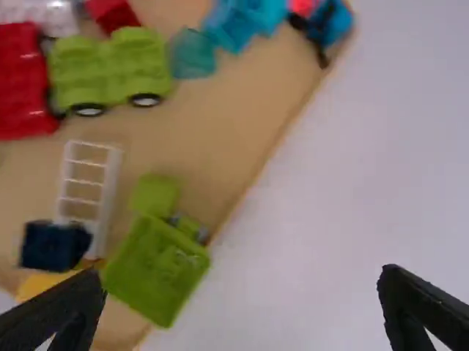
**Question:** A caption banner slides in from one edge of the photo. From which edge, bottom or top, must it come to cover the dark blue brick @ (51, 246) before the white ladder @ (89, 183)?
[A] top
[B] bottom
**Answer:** B

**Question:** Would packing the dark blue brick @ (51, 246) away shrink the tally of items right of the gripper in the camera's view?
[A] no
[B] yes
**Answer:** A

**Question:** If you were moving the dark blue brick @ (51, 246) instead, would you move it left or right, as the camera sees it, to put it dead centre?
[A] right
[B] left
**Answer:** A

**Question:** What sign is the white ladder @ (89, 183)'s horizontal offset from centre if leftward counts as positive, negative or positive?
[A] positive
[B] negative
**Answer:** A

